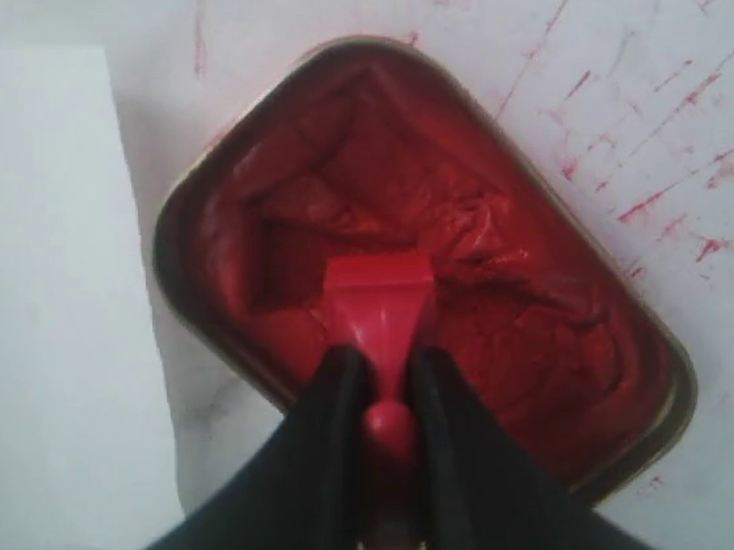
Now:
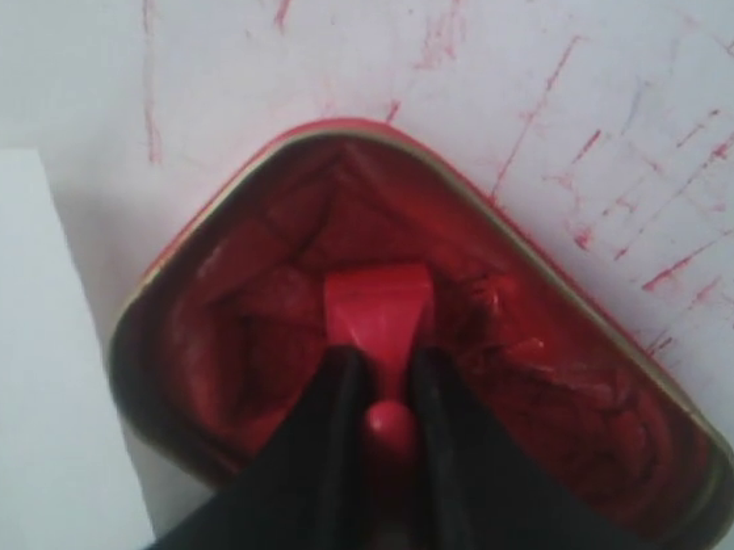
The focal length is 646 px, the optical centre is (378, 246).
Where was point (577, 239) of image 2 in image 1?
[564, 170]
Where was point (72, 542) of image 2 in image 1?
[93, 425]
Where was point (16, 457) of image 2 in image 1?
[50, 339]
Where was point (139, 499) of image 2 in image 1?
[158, 387]
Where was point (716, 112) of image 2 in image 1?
[689, 62]
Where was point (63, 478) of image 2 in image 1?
[91, 362]
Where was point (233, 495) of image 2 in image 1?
on the gripper
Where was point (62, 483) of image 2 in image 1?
[89, 367]
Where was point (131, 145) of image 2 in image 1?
[181, 55]
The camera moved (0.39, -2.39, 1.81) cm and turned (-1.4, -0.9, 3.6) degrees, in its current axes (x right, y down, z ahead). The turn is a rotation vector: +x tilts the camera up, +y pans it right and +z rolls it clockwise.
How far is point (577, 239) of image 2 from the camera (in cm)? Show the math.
Same point in image 1: (564, 170)
Lens distortion: small
Corrected for the turn = (564, 170) rotated by (1.4, 0.9, -3.6) degrees = (570, 142)
Shift in y = 142 − 239 = -97 px
Pixels from centre = 142 − 246 = -104 px
Depth = (focal length × move down − pixels from centre × move ahead) ÷ shift = (646 × (-2.39) − (-104) × 1.81) ÷ (-97) = (-1543.94 − (-188.24)) ÷ (-97) = -1355.7 ÷ (-97) = 14.0 cm
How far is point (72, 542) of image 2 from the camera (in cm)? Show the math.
Same point in image 1: (93, 425)
Lens distortion: small
Corrected for the turn = (93, 425) rotated by (1.4, 0.9, -3.6) degrees = (118, 424)
Shift in y = 424 − 542 = -118 px
Pixels from centre = 424 − 246 = 178 px
Depth = (focal length × move down − pixels from centre × move ahead) ÷ shift = (646 × (-2.39) − 178 × 1.81) ÷ (-118) = (-1543.94 − 322.18) ÷ (-118) = -1866.12 ÷ (-118) = 15.8 cm
